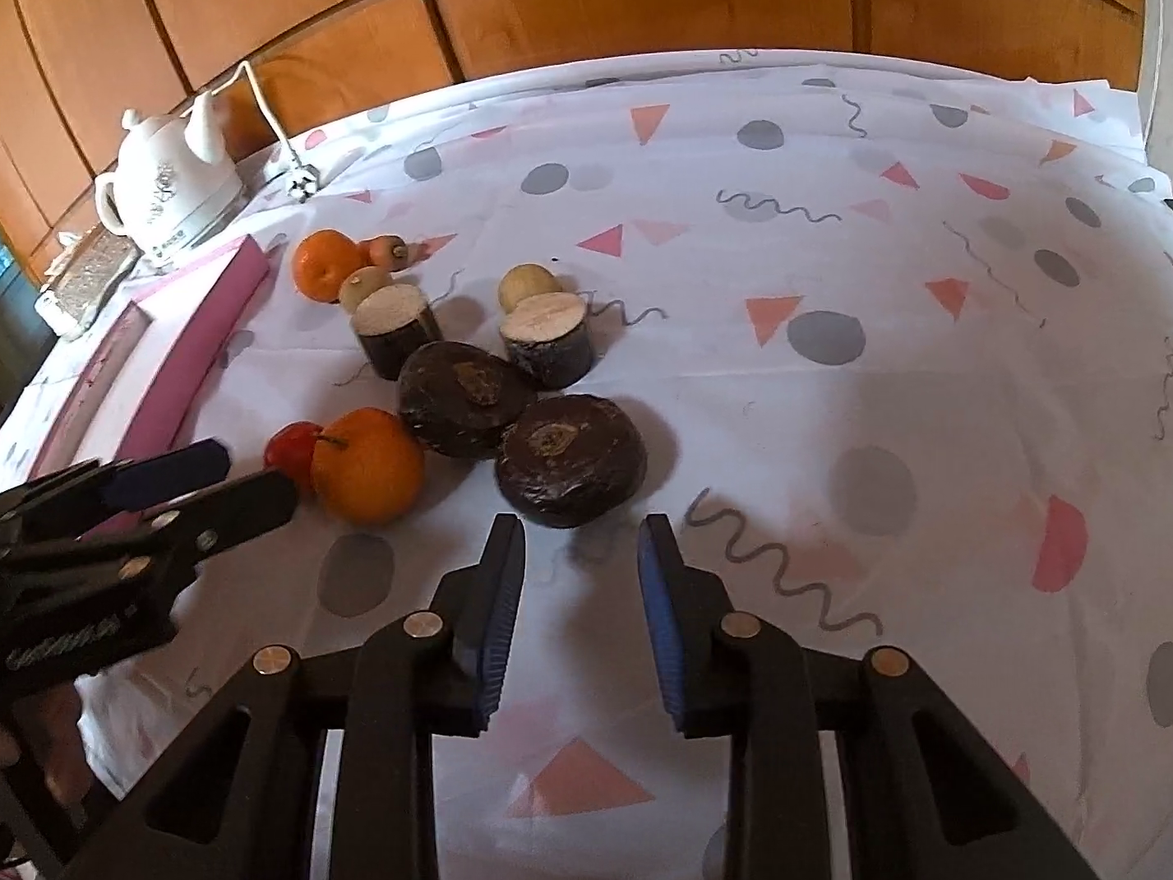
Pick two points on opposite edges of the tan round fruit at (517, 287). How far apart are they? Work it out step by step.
Actual size ~ 2.4 cm
Edges: (498, 296), (550, 273)
Size in pixels = sqrt((550 - 498)**2 + (296 - 273)**2) = 57 px
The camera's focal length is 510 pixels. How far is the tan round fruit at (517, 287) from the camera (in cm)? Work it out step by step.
Distance = focal length * actual size / size in pixels = 510 * 2.4 / 57 = 21.5 cm
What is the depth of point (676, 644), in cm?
7.5
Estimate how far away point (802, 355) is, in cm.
17.0
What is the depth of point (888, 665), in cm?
6.0
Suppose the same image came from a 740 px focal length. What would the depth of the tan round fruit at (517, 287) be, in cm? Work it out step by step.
Distance = focal length * actual size / size in pixels = 740 * 2.4 / 57 = 31.2 cm
